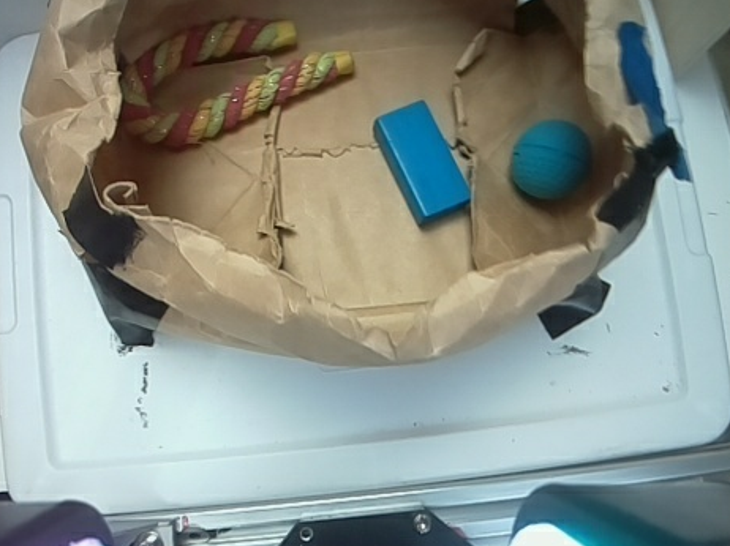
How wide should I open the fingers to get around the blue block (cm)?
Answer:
Something like 3.3 centimetres.
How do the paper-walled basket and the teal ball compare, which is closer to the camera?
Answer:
I'd say the paper-walled basket.
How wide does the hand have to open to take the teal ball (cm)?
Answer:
3.8 centimetres, roughly.
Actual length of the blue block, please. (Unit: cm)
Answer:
Around 6.5 centimetres long.
